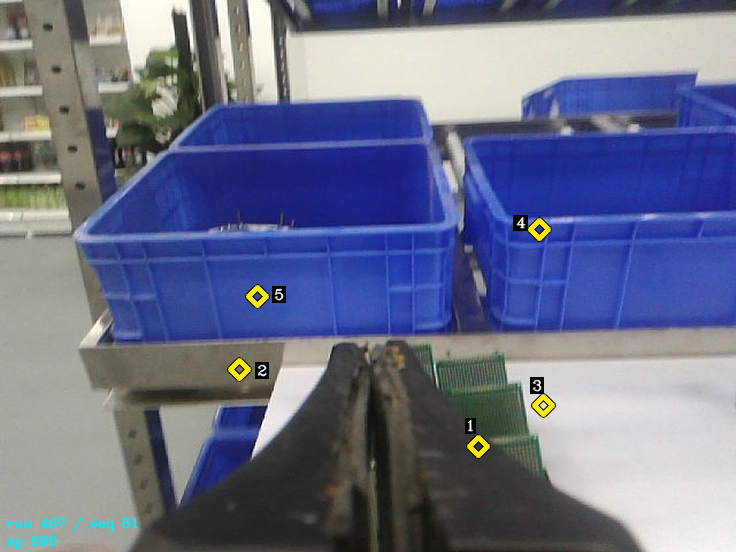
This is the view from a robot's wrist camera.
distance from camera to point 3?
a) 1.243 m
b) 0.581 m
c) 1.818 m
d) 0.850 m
b) 0.581 m
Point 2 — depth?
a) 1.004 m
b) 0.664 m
b) 0.664 m
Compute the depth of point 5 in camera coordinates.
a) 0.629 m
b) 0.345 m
a) 0.629 m
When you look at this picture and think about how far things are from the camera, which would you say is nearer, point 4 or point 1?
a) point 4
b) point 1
b) point 1
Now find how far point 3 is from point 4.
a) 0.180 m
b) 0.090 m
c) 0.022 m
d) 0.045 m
a) 0.180 m
